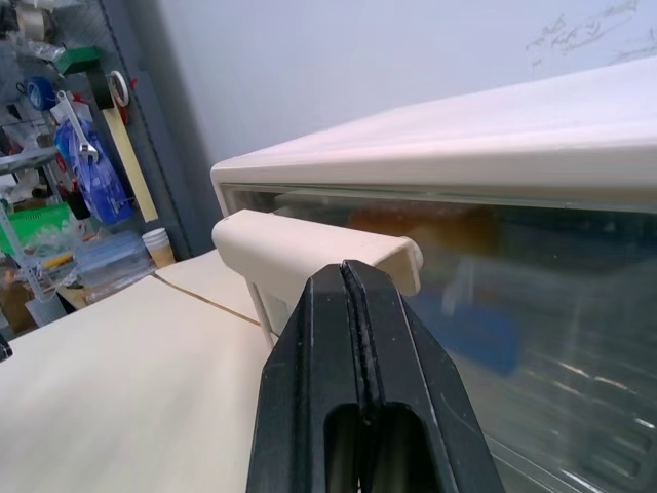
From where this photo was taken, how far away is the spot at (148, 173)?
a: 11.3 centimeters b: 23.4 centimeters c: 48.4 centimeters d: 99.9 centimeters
d
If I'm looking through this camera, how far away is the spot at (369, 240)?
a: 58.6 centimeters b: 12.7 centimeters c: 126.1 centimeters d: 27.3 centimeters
b
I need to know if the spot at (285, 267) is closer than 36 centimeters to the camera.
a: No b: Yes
b
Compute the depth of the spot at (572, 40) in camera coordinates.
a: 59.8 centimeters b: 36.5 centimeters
b
